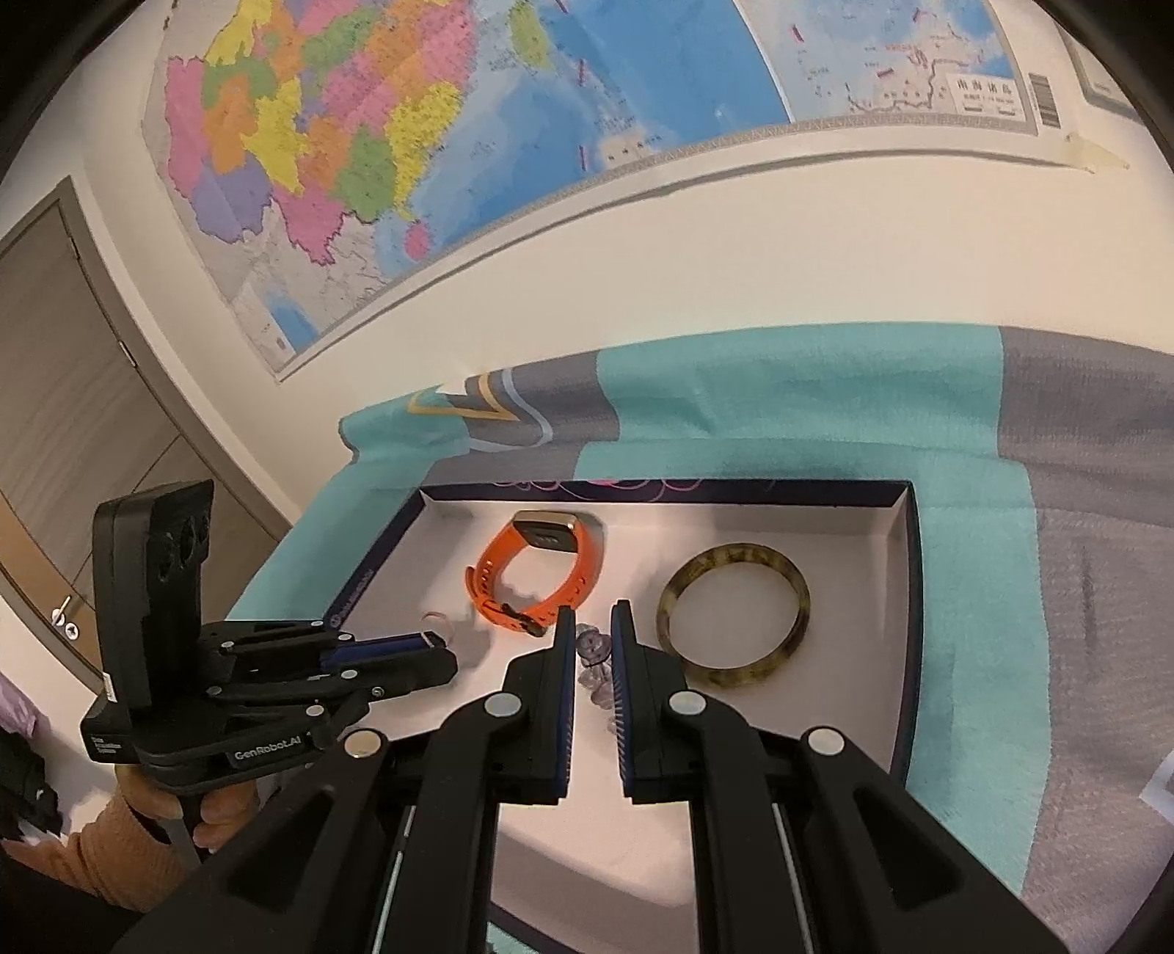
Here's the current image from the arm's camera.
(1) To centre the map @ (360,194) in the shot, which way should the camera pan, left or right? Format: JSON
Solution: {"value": "left"}
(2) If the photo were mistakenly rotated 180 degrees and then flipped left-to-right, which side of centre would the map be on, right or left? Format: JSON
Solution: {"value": "left"}
